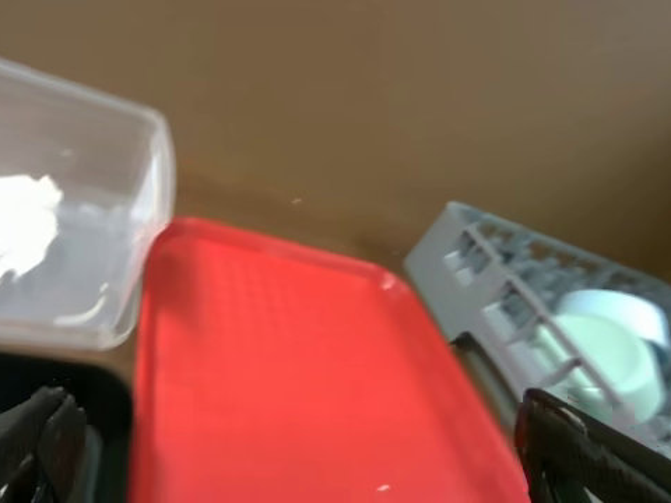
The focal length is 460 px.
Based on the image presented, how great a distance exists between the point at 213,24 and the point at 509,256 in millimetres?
497

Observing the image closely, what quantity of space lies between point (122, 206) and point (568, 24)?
0.598m

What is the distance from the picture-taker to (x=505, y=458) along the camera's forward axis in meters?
0.375

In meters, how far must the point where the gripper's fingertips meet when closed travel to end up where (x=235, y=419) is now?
0.220

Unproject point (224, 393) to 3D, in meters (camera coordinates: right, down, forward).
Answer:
(-0.077, 0.097, 0.306)

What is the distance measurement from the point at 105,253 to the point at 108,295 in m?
0.050

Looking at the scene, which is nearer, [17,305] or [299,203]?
[17,305]

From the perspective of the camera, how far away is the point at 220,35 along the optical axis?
0.510 meters

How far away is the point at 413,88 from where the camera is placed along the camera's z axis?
2.005 ft

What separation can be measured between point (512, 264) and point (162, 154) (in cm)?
51.8

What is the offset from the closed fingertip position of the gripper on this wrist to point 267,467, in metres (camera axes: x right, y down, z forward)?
(-0.034, 0.100, 0.183)

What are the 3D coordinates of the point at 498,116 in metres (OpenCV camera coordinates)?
(0.232, -0.193, 0.669)

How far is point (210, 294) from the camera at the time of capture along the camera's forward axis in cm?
37.9

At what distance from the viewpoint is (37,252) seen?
30.6 centimetres

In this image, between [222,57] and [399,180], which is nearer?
[222,57]

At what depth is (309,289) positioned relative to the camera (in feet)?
1.496

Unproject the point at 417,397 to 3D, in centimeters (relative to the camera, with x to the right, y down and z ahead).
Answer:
(7.0, 12.8, 40.2)

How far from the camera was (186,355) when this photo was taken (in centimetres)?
31.5

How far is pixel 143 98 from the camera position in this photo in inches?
20.68

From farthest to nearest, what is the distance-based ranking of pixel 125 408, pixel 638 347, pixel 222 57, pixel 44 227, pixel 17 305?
pixel 222 57, pixel 638 347, pixel 44 227, pixel 17 305, pixel 125 408

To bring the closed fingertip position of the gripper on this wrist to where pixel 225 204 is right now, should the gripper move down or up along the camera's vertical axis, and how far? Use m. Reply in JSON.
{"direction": "up", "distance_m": 0.089}

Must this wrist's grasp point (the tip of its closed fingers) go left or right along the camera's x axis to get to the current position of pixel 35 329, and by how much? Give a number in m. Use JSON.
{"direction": "left", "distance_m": 0.180}

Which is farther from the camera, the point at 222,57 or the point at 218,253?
the point at 222,57

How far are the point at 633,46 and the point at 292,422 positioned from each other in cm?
68.8

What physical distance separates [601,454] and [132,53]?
1.848 ft

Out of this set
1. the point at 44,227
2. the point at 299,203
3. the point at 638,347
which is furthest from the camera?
the point at 299,203

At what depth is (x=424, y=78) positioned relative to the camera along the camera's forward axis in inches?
23.88
